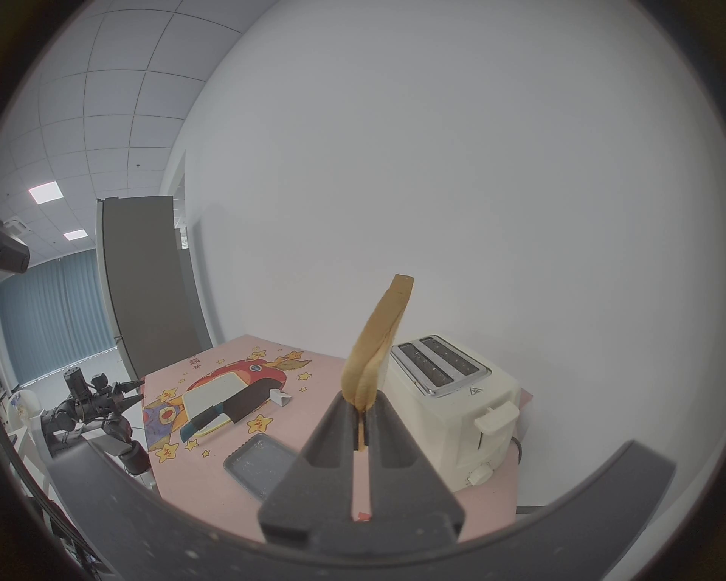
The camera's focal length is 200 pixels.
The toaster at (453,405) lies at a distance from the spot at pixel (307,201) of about 62 centimeters.
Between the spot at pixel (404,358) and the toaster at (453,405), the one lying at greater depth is the spot at pixel (404,358).
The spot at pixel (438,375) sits 23 centimeters from the camera.
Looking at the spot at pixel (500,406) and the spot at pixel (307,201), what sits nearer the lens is the spot at pixel (500,406).
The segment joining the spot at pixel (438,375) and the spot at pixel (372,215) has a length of 39 centimeters.
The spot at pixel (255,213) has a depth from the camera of 72 centimeters.
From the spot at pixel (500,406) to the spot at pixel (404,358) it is 15 centimeters.
